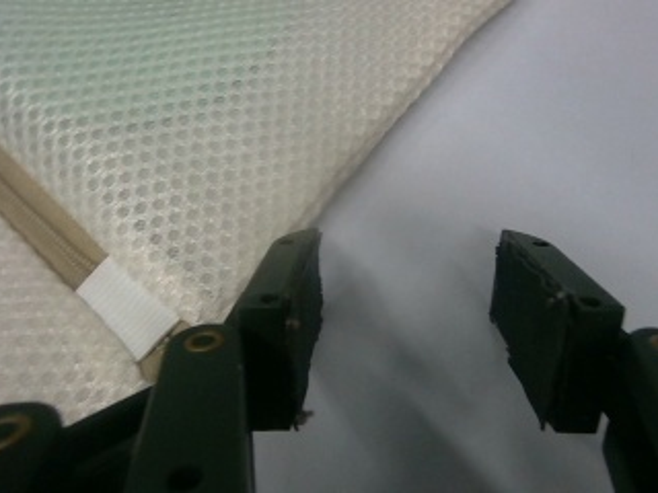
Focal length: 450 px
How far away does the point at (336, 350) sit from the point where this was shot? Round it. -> Approximately 5 inches
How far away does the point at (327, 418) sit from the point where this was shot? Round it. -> Approximately 4 inches
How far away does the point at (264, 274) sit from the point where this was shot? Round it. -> Approximately 3 inches
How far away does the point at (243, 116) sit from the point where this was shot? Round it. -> Approximately 6 inches
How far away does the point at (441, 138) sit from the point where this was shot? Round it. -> Approximately 6 inches
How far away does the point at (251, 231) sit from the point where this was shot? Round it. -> Approximately 5 inches
